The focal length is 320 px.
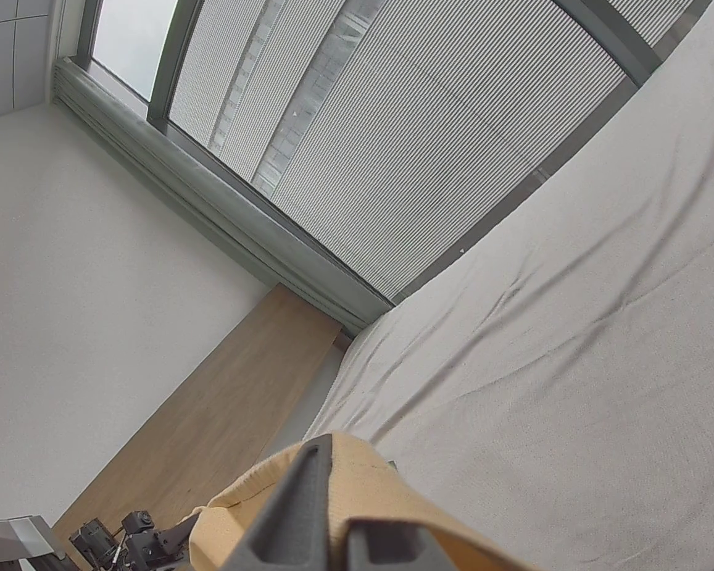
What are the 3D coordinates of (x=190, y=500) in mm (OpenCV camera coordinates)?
(-514, 693, 825)

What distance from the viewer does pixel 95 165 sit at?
1.380 m

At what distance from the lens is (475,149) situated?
1063 mm

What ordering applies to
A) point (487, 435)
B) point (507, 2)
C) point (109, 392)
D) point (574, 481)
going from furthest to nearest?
point (109, 392) → point (507, 2) → point (487, 435) → point (574, 481)

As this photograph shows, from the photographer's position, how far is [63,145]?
1.302m

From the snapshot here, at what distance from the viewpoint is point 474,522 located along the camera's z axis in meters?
0.351

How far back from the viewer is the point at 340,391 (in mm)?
1179

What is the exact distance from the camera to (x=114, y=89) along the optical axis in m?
1.370

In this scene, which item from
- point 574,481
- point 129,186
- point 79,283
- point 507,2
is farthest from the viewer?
point 129,186

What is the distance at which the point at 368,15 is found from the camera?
91.8 centimetres

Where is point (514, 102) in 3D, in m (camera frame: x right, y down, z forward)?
(0.543, -0.609, 0.930)

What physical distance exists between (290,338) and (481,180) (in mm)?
1028

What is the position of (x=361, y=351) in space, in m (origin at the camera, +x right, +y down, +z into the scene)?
(0.020, 0.277, 1.332)

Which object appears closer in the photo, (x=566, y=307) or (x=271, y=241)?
(x=566, y=307)

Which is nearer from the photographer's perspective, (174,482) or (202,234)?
(174,482)

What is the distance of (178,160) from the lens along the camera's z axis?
132.9 centimetres

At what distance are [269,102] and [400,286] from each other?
1.020 metres

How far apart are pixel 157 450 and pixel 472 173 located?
4.795 feet

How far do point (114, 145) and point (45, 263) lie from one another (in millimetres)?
799

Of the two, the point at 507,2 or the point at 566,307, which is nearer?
the point at 566,307

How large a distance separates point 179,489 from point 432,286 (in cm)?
111.2

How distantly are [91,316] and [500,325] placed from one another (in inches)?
54.73

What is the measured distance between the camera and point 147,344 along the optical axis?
3.587 feet
